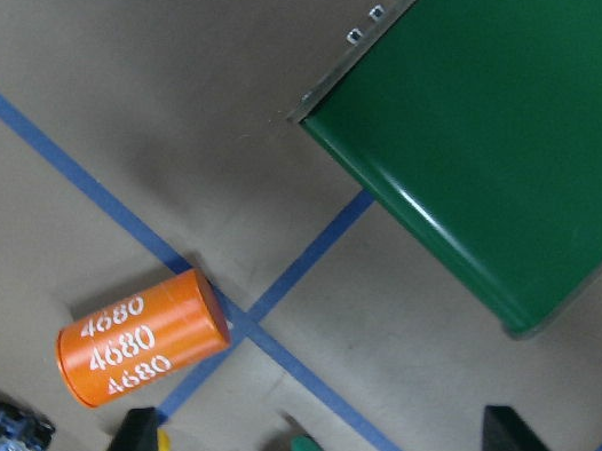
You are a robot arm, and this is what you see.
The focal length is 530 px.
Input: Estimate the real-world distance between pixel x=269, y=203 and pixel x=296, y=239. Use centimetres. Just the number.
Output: 2.7
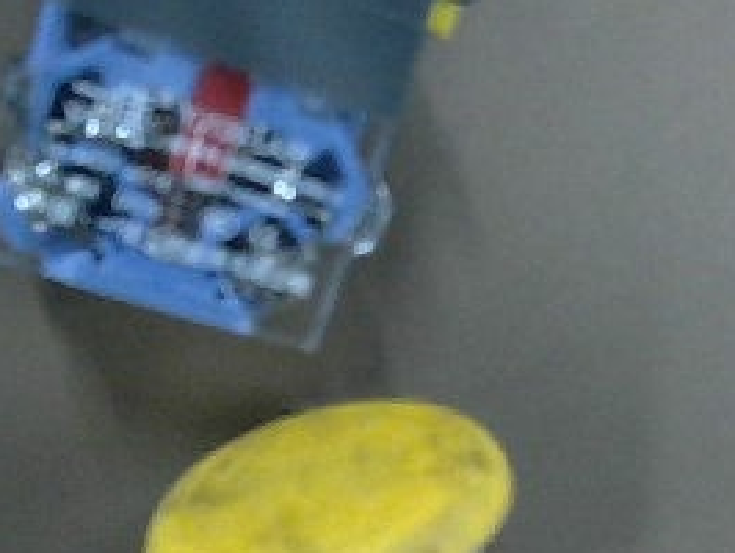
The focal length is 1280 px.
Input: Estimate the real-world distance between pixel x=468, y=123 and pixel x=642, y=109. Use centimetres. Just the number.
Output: 2.3
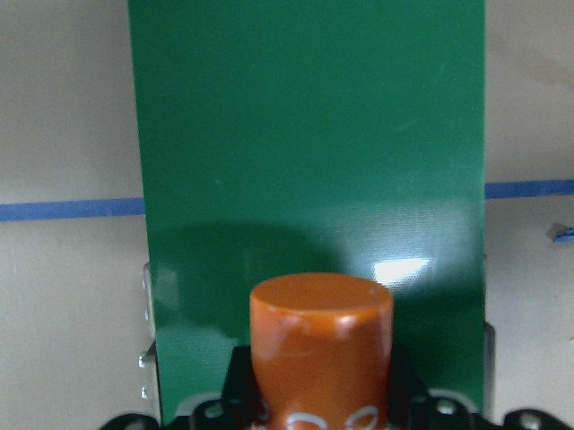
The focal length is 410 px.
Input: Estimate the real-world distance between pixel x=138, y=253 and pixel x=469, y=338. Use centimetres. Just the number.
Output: 18.4
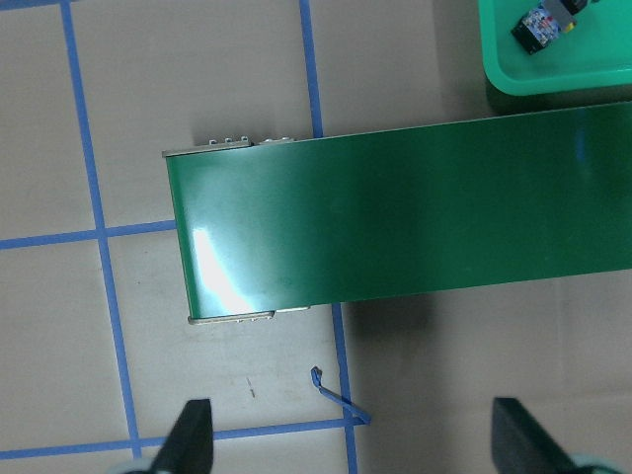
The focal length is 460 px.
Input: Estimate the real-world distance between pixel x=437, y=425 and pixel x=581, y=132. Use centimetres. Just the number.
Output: 33.3
